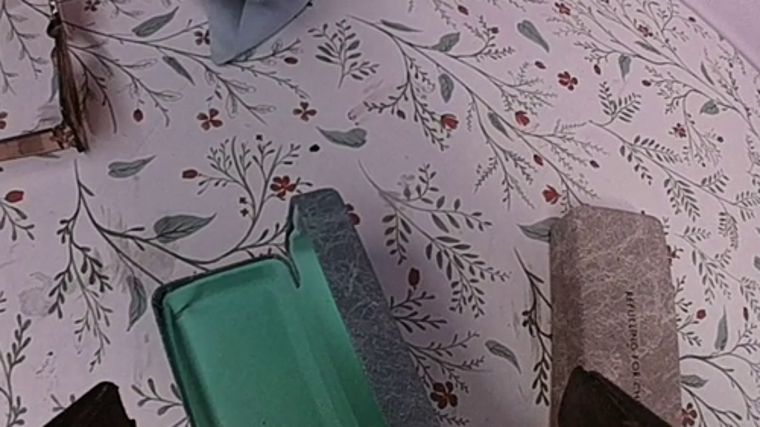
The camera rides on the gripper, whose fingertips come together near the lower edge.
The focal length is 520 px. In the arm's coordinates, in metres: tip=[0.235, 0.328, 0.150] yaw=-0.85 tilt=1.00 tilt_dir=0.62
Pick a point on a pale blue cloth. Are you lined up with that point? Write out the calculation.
Pale blue cloth: at (242, 22)
Going straight down, the gripper lands at: (301, 426)
Offset right in the image ≈ -0.042 m
Offset up in the image ≈ 0.228 m
Image right, in the arm's axes = (cos(yaw), sin(yaw)) = (cos(-0.85), sin(-0.85)) = (0.660, -0.751)
Image up, in the arm's axes = (-sin(yaw), cos(yaw)) = (0.751, 0.660)
Move = offset right · image right + offset up · image up = -0.042 · (0.660, -0.751) + 0.228 · (0.751, 0.660) = (0.144, 0.182) m
New position = tip + move = (0.235, 0.328) + (0.144, 0.182) = (0.379, 0.510) m
Distance to move = √(0.144² + 0.182²) = 0.232 m
Lined up (within 0.02 m)? 0.232 ≥ 0.02, so no
